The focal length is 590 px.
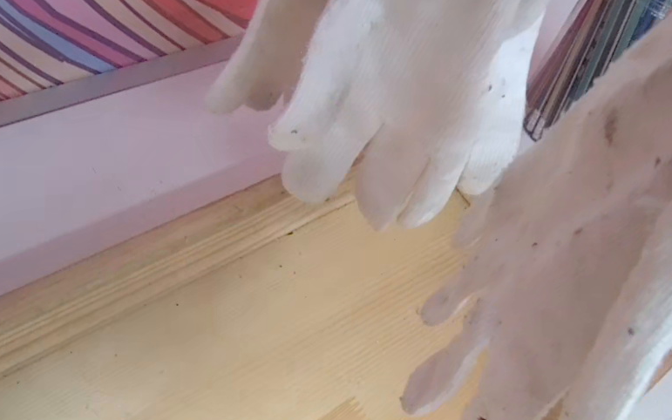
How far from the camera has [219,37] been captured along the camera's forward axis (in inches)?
20.91

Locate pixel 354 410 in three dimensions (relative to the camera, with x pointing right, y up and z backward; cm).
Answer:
(1.2, -11.8, -35.0)

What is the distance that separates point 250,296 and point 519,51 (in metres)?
0.214

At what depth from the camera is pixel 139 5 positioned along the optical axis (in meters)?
0.467

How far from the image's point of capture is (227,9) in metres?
0.518

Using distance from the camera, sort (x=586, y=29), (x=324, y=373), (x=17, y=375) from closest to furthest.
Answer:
(x=17, y=375)
(x=324, y=373)
(x=586, y=29)

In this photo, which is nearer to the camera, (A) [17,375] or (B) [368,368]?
(A) [17,375]

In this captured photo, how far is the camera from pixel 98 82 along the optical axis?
474 millimetres

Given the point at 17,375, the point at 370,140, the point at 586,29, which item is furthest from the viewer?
the point at 586,29

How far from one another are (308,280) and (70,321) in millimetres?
149

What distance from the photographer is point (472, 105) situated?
0.258 metres

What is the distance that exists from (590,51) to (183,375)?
37.1 centimetres

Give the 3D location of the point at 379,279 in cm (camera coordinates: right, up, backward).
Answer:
(3.2, -4.7, -40.9)

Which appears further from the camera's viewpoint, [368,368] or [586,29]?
[586,29]

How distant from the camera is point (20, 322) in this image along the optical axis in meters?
0.291

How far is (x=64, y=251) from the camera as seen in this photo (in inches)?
14.68

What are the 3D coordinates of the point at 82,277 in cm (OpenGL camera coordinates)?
(-13.2, -3.5, -31.0)

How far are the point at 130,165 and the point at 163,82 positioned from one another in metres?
0.079

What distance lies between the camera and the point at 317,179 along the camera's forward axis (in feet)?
0.980

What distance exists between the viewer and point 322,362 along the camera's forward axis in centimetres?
36.4

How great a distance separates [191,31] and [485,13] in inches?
13.11

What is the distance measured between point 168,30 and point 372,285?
0.833 feet
